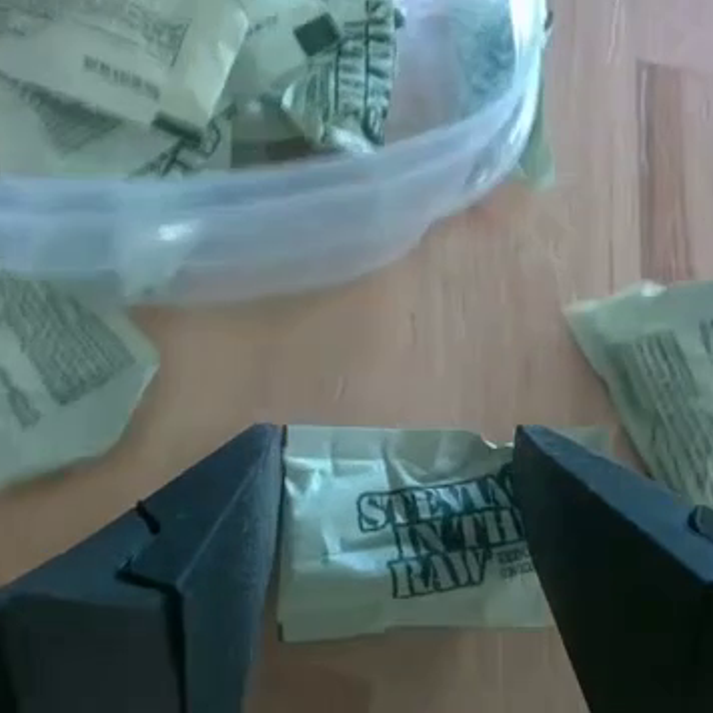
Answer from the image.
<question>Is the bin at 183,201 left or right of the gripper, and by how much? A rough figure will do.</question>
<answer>3 centimeters left, more or less.</answer>
